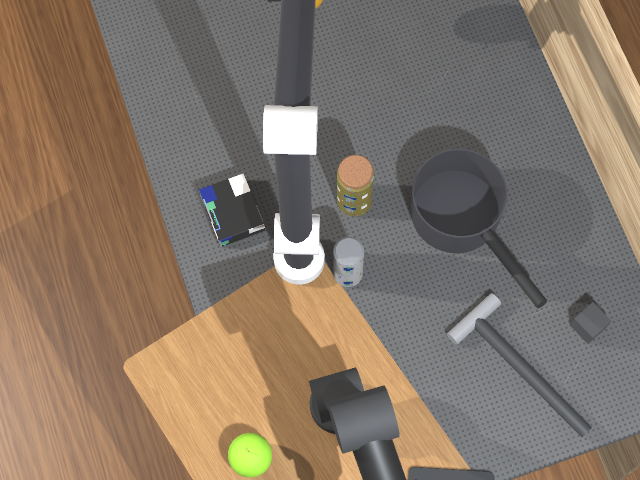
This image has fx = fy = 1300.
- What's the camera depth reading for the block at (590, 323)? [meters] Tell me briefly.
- About 2.28 m.
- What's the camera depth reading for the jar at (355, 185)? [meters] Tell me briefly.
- About 2.26 m.
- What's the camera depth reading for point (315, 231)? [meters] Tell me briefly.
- About 2.20 m.
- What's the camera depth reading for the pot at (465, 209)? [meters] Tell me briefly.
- About 2.40 m.
